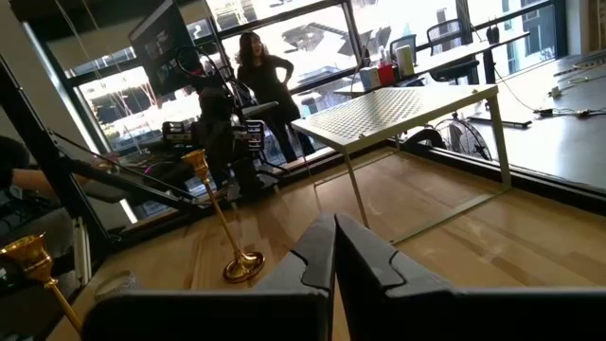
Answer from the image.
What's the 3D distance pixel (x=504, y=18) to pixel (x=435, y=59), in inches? 94.3 inches
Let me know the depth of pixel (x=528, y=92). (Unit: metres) 3.613 metres
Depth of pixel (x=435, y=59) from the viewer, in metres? 2.758 metres
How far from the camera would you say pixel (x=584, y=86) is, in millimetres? 3234 millimetres
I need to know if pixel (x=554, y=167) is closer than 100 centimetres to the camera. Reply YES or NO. NO
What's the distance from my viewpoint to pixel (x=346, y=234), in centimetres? 8.7 centimetres
